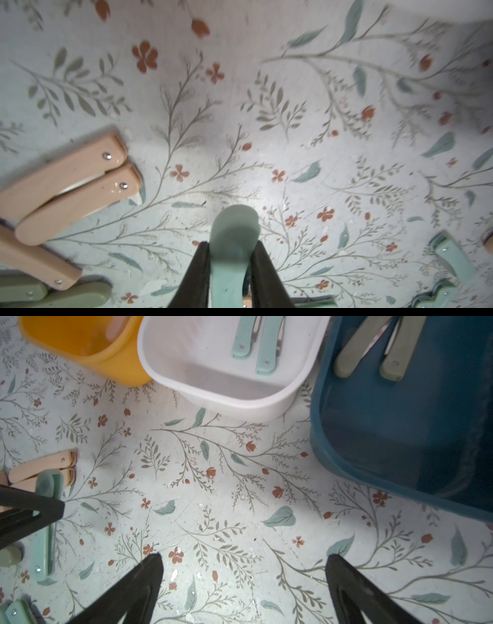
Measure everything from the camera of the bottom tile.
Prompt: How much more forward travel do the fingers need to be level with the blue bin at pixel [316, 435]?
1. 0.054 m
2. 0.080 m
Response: 1.

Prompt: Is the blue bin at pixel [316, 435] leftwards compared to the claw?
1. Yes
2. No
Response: 2.

